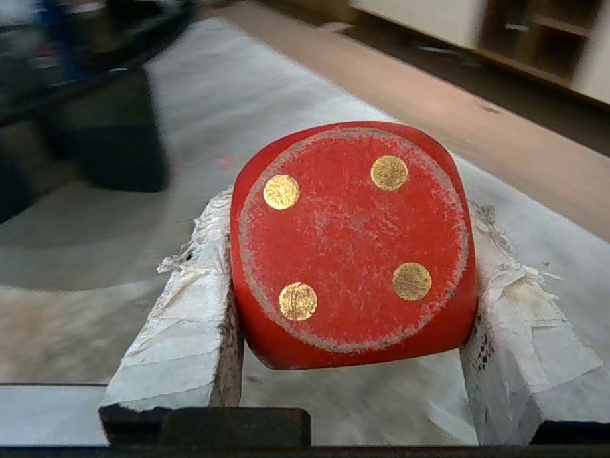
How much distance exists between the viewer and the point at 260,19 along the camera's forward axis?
2.00 metres

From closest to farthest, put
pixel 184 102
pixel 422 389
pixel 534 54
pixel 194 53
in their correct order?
1. pixel 422 389
2. pixel 534 54
3. pixel 184 102
4. pixel 194 53

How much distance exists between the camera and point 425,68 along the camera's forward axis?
158.1cm

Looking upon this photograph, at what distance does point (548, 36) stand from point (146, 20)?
3.717 feet

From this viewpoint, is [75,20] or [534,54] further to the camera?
[534,54]

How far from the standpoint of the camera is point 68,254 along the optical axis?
1008 mm

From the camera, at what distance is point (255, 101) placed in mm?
1464

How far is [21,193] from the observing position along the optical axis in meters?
1.10

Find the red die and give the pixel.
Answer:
(352,244)

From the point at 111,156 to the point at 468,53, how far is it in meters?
1.35

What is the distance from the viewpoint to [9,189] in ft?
3.52

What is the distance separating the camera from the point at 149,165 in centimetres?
108.1

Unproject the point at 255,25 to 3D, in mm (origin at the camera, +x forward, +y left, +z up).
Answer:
(1953, 232, 933)

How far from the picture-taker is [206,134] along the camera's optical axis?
1333 mm

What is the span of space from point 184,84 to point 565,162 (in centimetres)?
128.9

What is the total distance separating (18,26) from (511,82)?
145.2cm

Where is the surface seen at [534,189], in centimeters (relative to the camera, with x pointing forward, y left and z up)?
(109.0, -59.2, 10.3)

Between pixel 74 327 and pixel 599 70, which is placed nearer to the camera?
pixel 74 327
